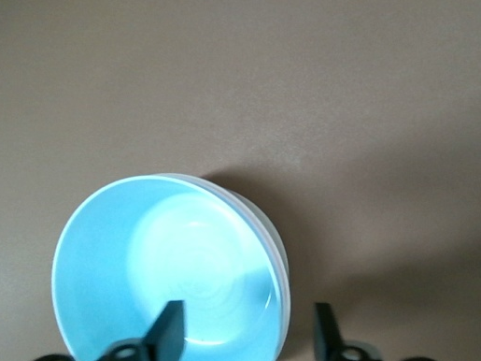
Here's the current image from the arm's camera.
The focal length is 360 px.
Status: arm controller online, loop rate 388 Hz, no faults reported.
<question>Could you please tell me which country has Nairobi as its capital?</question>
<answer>Nairobi is the capital of Kenya.</answer>
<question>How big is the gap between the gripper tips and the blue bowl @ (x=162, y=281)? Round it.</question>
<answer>7 cm</answer>
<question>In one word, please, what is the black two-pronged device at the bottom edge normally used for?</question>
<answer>Gripping</answer>
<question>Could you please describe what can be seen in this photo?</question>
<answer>A round, light blue container with a whitish outside sits on a plain greyish-brown surface, with soft shadows to its right. The black fingers of a gripper reach in from the bottom edge. The rest of the surface is empty.</answer>
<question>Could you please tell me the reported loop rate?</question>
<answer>The reported loop rate is 388 Hz.</answer>
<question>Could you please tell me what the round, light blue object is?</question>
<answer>A bowl or cup</answer>
